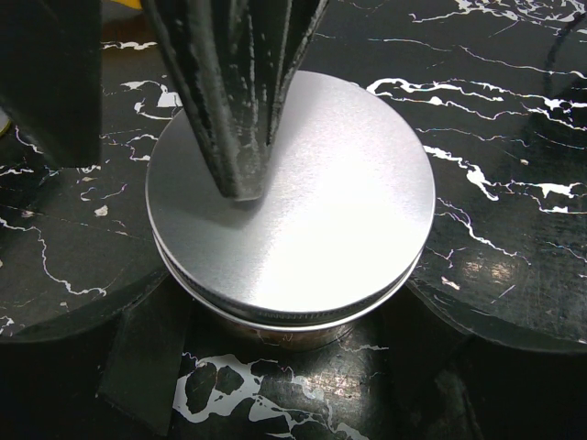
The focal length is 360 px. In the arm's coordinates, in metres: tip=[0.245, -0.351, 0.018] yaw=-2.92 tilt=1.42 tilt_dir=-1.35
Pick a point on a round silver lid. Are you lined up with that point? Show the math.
Round silver lid: at (313, 252)
Where the gripper would land if lowered straight down: (290, 269)
Offset right in the image ≈ 0.008 m
Offset up in the image ≈ -0.021 m (as if seen from straight overhead; perspective puts the point's pixel above the landing spot)
Image right, in the arm's axes = (cos(yaw), sin(yaw)) = (cos(-2.92), sin(-2.92)) = (-0.976, -0.220)
Image up, in the arm's axes = (-sin(yaw), cos(yaw)) = (0.220, -0.976)
Move = offset right * image right + offset up * image up = 0.008 * (-0.976, -0.220) + (-0.021) * (0.220, -0.976) = (-0.012, 0.019) m
New position = tip + move = (0.245, -0.351) + (-0.012, 0.019) = (0.233, -0.332) m
Distance to move = sqrt((-0.012)^2 + 0.019^2) = 0.022 m
Lined up (within 0.02 m)? 0.022 >= 0.02, so no
